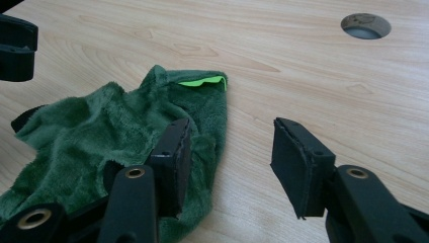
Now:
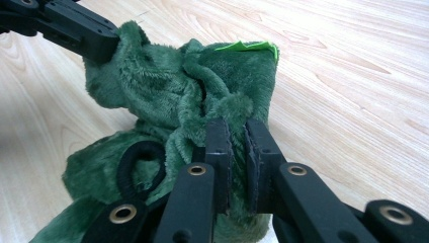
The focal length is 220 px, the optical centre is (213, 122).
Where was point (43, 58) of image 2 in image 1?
out of view
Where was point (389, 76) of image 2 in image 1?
[279, 75]
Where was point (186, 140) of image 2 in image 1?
moved
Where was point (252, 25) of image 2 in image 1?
[142, 45]
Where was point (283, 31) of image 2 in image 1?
[174, 45]
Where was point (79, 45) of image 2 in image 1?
moved
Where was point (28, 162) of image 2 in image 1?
out of view
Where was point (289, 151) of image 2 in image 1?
hidden
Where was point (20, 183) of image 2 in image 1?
out of view
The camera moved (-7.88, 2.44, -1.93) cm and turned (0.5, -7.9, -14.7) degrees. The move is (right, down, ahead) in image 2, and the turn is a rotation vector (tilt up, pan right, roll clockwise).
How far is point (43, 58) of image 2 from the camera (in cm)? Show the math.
In image 1: out of view, so can't triangulate
Depth by eye ~ 31.1 cm
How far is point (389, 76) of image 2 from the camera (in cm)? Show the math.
In image 1: (279, 75)
Lens distortion: small
Corrected for the turn = (279, 75) rotated by (-0.5, 7.9, 14.7) degrees = (324, 98)
Disparity in x = 324 - 389 = -65 px
Pixels from centre = 324 - 213 = 111 px
Depth = (focal length * move right - pixels from centre * move ahead) / disparity = (220 * (-7.88) - 111 * (-1.93)) / (-65) = (-1733.6 - (-214.23)) / (-65) = -1519.37 / (-65) = 23.4 cm
